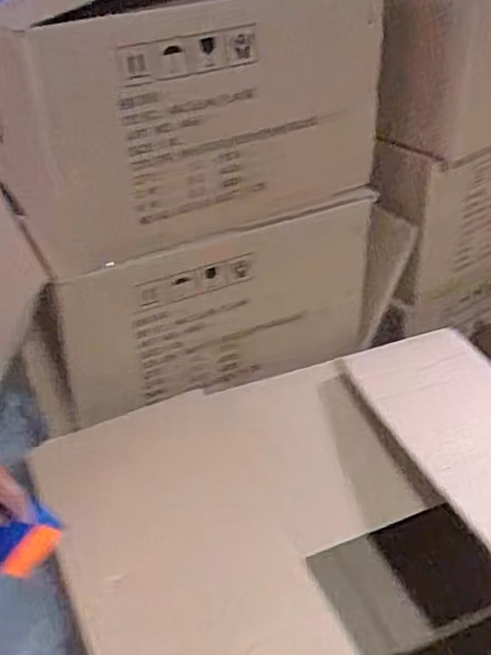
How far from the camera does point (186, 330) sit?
2.886 ft

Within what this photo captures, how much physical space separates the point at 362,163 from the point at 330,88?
0.127 meters

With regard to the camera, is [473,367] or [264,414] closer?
[264,414]

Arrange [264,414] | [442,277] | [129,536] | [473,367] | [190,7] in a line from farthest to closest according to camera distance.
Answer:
[442,277] > [473,367] > [264,414] > [129,536] > [190,7]

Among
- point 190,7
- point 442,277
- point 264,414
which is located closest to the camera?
point 190,7

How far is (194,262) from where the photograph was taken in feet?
2.692

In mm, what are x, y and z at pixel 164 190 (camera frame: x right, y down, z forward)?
(-99, -167, 755)

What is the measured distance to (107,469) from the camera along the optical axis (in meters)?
0.774

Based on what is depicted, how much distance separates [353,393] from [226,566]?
28.8 centimetres

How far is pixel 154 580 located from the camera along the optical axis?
0.738 meters

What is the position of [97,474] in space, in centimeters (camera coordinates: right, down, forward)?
(-17.9, 17.6, 77.2)

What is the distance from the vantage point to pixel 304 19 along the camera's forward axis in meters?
0.756

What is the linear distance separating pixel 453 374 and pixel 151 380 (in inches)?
17.05

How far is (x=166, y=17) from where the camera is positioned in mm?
658

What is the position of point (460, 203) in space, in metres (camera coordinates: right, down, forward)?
(0.369, -0.214, 1.097)

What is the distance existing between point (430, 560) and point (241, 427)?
395 mm

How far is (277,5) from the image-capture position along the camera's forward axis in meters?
0.725

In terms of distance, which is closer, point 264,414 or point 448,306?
point 264,414

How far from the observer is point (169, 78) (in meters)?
0.691

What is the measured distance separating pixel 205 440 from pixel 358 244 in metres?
0.373

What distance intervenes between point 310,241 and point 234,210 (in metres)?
0.140

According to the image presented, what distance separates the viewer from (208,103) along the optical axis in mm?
730

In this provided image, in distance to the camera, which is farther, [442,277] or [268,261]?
[442,277]
